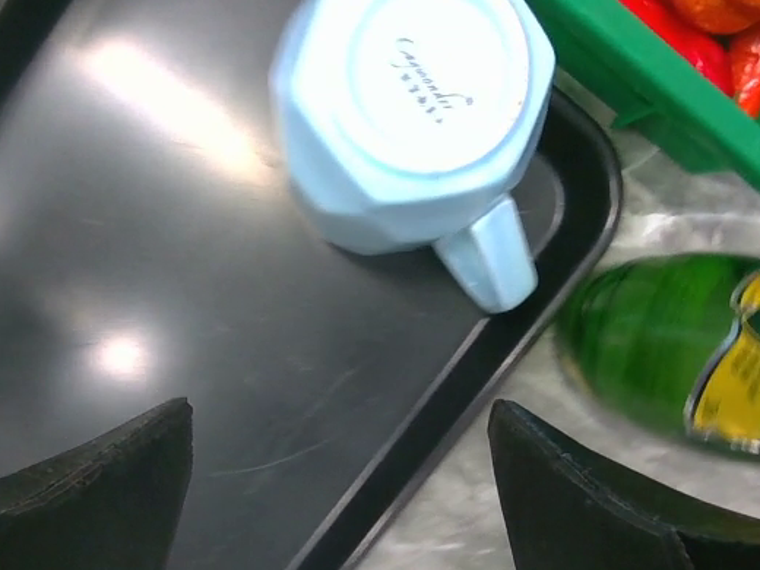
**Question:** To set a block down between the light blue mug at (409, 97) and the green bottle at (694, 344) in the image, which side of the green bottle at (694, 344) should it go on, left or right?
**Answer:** left

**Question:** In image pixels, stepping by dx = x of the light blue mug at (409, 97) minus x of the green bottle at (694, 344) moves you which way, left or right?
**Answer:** left

